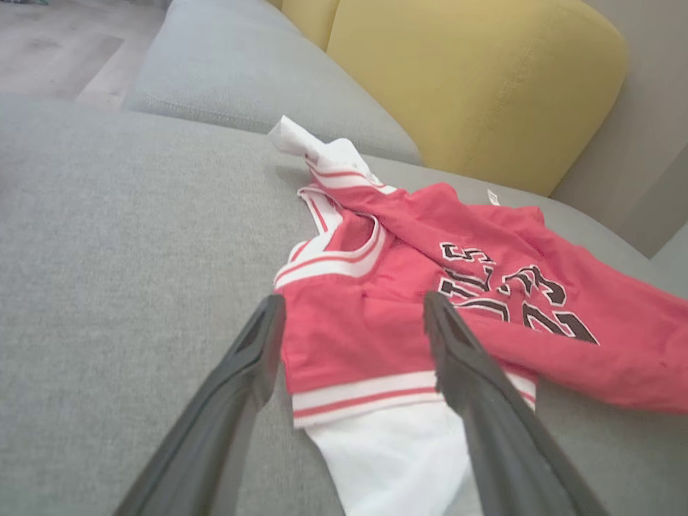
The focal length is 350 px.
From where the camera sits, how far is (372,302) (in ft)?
0.703

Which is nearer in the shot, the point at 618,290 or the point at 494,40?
the point at 618,290

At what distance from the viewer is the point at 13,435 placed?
13.5 cm

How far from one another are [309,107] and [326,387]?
611mm

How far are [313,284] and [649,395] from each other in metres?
0.235

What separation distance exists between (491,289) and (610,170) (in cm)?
69.5

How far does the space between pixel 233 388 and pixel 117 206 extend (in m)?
0.228

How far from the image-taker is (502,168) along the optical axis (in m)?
0.743

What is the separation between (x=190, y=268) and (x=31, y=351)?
8.8cm

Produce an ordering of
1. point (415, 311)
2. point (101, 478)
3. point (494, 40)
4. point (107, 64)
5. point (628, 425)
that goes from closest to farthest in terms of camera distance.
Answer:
1. point (101, 478)
2. point (415, 311)
3. point (628, 425)
4. point (494, 40)
5. point (107, 64)

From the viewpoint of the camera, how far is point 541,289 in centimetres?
31.7

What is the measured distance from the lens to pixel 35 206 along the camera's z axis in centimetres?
22.3

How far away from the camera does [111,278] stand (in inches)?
7.85

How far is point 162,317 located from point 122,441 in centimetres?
6.4

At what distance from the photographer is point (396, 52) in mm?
982

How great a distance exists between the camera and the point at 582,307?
31.9 centimetres

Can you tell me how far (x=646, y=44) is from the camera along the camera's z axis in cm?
69.8

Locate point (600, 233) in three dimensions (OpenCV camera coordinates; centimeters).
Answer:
(42.8, -4.0, 56.8)

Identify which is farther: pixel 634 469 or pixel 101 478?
pixel 634 469

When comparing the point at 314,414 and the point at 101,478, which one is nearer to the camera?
the point at 101,478

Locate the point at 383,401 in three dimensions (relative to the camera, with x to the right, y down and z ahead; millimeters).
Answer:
(21, 77, 183)

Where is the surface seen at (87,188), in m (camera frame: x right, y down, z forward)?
(-0.183, -0.049, 0.251)

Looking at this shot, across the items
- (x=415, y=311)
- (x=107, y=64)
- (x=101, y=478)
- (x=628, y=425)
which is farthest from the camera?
(x=107, y=64)
